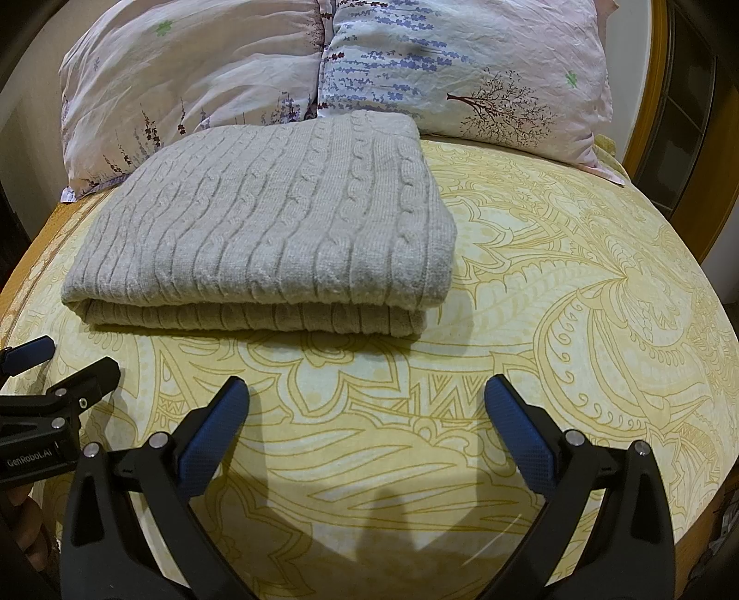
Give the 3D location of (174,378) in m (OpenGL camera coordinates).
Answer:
(-0.089, -0.036, -0.104)

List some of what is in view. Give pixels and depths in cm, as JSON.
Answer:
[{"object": "sweater", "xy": [277, 231], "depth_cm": 10.0}]

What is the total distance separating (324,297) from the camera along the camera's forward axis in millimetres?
94

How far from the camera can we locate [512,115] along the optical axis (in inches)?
9.50

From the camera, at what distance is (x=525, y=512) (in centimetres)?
7.0

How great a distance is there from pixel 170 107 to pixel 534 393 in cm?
45.9

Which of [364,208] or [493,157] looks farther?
[493,157]

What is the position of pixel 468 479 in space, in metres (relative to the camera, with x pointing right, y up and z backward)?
(0.035, -0.063, -0.081)

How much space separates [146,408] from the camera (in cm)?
9.3

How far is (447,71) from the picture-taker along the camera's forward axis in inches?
8.65

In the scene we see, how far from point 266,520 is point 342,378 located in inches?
2.47

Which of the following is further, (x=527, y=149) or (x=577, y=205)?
(x=527, y=149)

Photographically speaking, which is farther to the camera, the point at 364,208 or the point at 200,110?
the point at 200,110

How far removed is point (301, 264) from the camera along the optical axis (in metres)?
0.09

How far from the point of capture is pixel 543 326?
119 mm

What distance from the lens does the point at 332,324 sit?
110 mm

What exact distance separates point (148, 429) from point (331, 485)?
0.09 m

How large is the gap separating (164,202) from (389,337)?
0.13 meters
